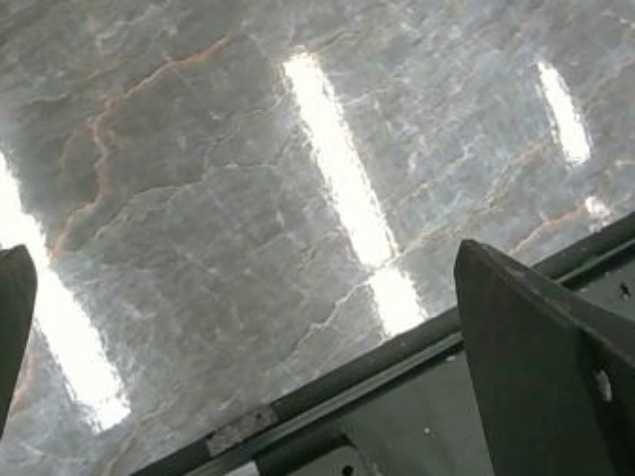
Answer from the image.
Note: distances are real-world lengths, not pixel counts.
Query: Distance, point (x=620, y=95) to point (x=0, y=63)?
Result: Around 33.8 centimeters
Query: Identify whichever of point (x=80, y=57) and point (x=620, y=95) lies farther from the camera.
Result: Point (x=620, y=95)
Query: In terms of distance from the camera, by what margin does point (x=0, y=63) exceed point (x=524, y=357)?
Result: Around 20.9 centimeters
